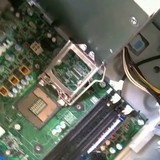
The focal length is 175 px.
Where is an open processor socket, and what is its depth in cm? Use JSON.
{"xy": [38, 104], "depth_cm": 22.4}
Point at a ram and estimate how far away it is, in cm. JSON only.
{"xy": [100, 136], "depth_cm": 22.3}
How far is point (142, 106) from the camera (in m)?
0.24
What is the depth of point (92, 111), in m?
0.23
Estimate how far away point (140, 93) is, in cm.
24.4
